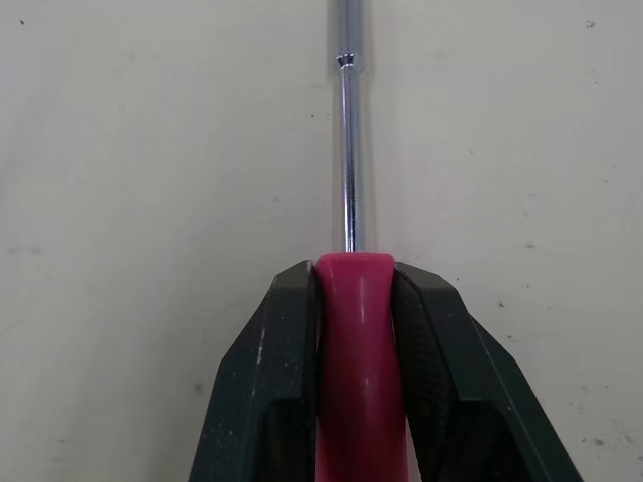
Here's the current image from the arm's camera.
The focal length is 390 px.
<question>Looking at this photo, what's the depth of the pink-handled steel screwdriver at (346, 151)?
[1] 3.9 cm
[2] 11.3 cm
[3] 6.7 cm
[4] 2.3 cm</question>
<answer>[2] 11.3 cm</answer>
<question>Please compute the straight-line distance between the surface at (168, 281) and the pink-handled steel screwdriver at (346, 151).
[1] 11.8 cm
[2] 6.1 cm</question>
<answer>[2] 6.1 cm</answer>
<question>Which is farther away in this picture, the surface at (427, 330) or the surface at (168, 281)?
[1] the surface at (427, 330)
[2] the surface at (168, 281)</question>
<answer>[2] the surface at (168, 281)</answer>
<question>How far back from the lens is the surface at (418, 19)?
[1] 23.6 cm
[2] 42.8 cm
[3] 13.0 cm</question>
<answer>[3] 13.0 cm</answer>
